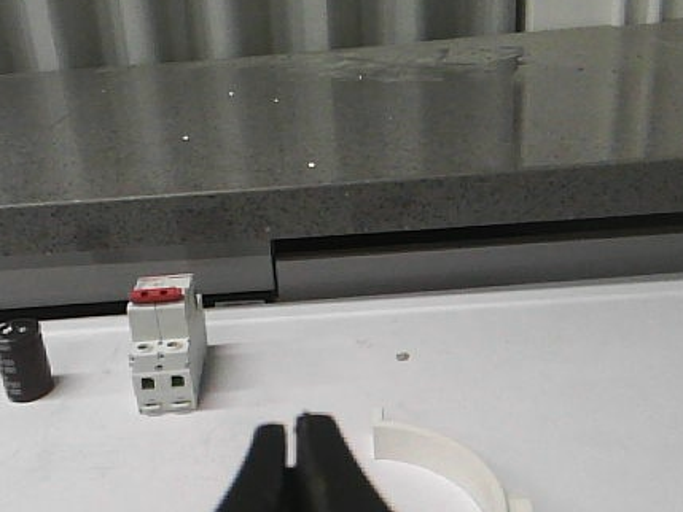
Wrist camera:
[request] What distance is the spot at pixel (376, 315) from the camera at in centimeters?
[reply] 57.1
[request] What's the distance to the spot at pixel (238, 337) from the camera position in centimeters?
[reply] 55.2
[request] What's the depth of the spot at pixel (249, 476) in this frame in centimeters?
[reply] 9.4
